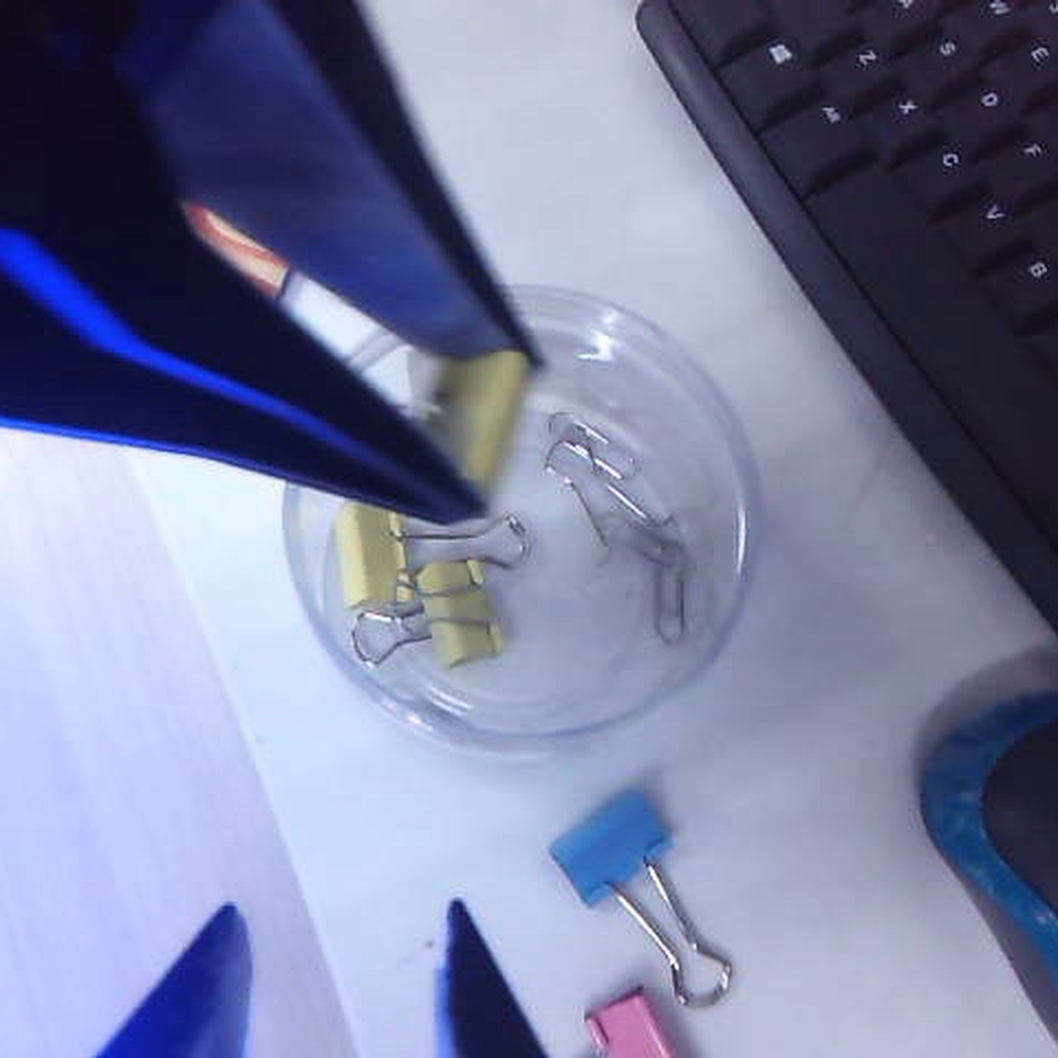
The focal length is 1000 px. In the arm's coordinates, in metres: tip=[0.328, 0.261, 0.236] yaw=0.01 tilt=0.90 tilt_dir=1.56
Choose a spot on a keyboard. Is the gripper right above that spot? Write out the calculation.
Keyboard: at (929, 155)
Where the gripper would land: (392, 897)
Error right in the image ≈ 0.139 m
Error up in the image ≈ 0.193 m
Image right, in the arm's axes = (cos(yaw), sin(yaw)) = (cos(0.01), sin(0.01)) = (1.000, 0.010)
Image up, in the arm's axes = (-sin(yaw), cos(yaw)) = (-0.010, 1.000)
Move = error right * image right + error up * image up = 0.139 * (1.000, 0.010) + 0.193 * (-0.010, 1.000) = (0.137, 0.194) m
Target = tip + move = (0.328, 0.261) + (0.137, 0.194) = (0.465, 0.455) m
Length of the move = sqrt(0.137^2 + 0.194^2) = 0.237 m
Lined up (within 0.02 m)? 0.237 >= 0.02, so no
